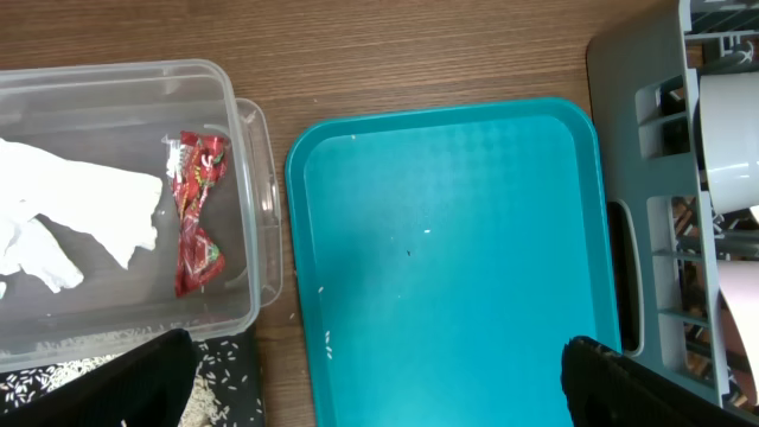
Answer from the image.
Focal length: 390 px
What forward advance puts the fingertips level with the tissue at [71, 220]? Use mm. 202 millimetres
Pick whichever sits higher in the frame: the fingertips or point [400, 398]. The fingertips
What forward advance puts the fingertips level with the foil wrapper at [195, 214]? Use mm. 201 millimetres
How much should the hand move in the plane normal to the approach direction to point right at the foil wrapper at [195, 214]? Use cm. 14.6 centimetres to the left, 6.1 centimetres down
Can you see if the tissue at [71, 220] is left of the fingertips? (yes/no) Yes
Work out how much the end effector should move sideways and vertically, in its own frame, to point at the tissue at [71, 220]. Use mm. 249 millimetres to the left, 67 millimetres down
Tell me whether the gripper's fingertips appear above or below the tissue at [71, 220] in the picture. Below
